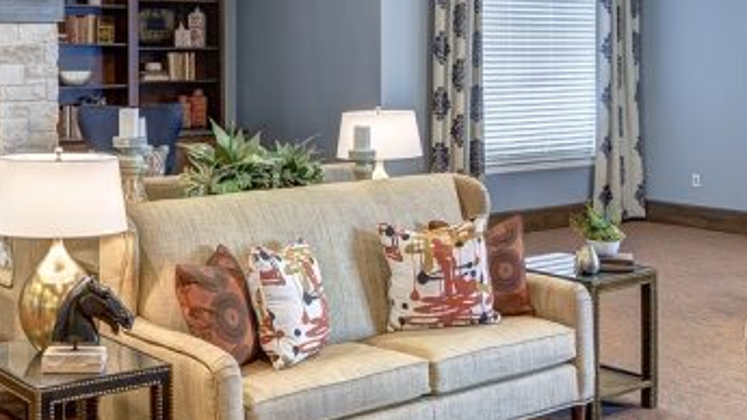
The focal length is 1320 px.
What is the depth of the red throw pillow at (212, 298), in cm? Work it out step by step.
Edge pixels: (216, 248), (245, 365)
Real size ≈ 37.8 cm
Apparent size = √((245 − 216)² + (365 − 248)²) = 121 px
Depth = focal length × real size ÷ apparent size = 1320 × 37.8 ÷ 121 = 412.4 cm
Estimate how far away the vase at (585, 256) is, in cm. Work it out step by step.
Edge pixels: (587, 241), (587, 276)
Real size ≈ 13.8 cm
Apparent size = 276 − 241 = 35 px
Depth = focal length × real size ÷ apparent size = 1320 × 13.8 ÷ 35 = 520.5 cm
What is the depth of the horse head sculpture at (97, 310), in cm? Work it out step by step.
Edge pixels: (56, 316), (134, 316)
Real size ≈ 22.5 cm
Apparent size = 134 − 56 = 78 px
Depth = focal length × real size ÷ apparent size = 1320 × 22.5 ÷ 78 = 380.8 cm
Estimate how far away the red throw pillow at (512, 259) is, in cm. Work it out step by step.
Edge pixels: (503, 217), (514, 315)
Real size ≈ 37.6 cm
Apparent size = √((514 − 503)² + (315 − 217)²) = 99 px
Depth = focal length × real size ÷ apparent size = 1320 × 37.6 ÷ 99 = 501.3 cm
